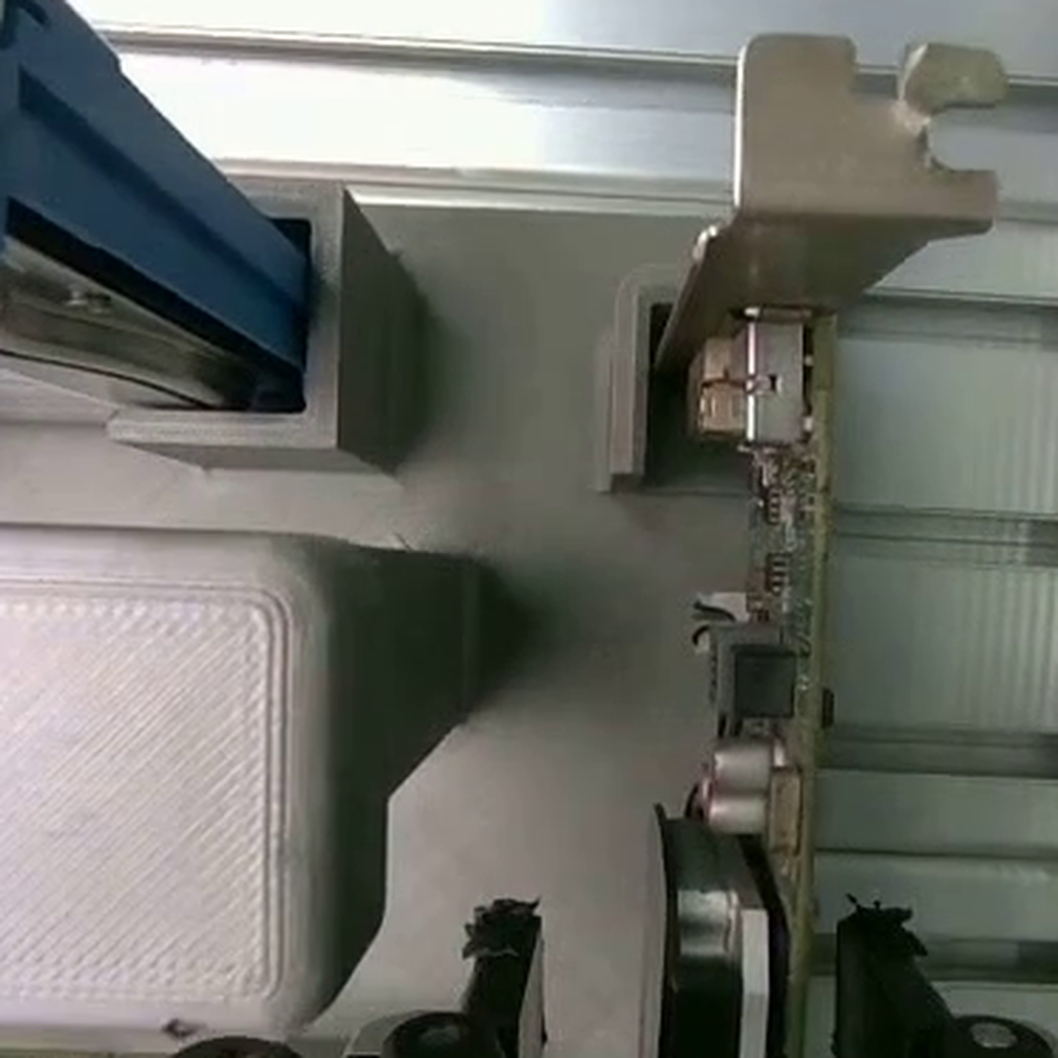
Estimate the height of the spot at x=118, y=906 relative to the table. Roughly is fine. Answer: 14 cm
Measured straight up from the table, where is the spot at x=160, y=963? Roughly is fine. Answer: 14 cm
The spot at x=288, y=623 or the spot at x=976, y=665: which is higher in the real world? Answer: The spot at x=288, y=623
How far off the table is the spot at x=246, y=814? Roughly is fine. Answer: 14 cm
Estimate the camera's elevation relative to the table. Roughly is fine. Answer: 20 cm
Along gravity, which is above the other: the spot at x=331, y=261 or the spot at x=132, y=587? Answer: The spot at x=132, y=587
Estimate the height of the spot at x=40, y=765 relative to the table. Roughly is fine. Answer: 14 cm
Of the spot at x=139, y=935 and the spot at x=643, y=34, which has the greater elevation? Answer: The spot at x=139, y=935
